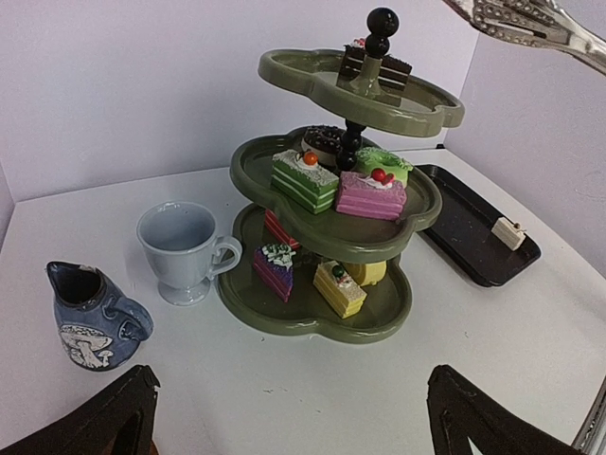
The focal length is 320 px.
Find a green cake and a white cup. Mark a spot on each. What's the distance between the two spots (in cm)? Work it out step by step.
Green cake: pixel (310, 185), depth ≈ 29.4 cm
White cup: pixel (173, 236), depth ≈ 35.1 cm
Gap in the image plane ≈ 15.9 cm
Depth gap = 35.1 - 29.4 = 5.7 cm
Distance = sqrt(gap in the image plane^2 + depth gap^2) = sqrt(15.9^2 + 5.7^2) = 16.9 cm
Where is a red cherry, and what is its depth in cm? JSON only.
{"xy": [377, 174], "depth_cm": 29.8}
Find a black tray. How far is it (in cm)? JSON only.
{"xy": [461, 232], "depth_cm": 55.5}
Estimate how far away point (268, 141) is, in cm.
38.0
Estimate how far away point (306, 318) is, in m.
0.36
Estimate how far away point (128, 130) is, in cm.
49.5
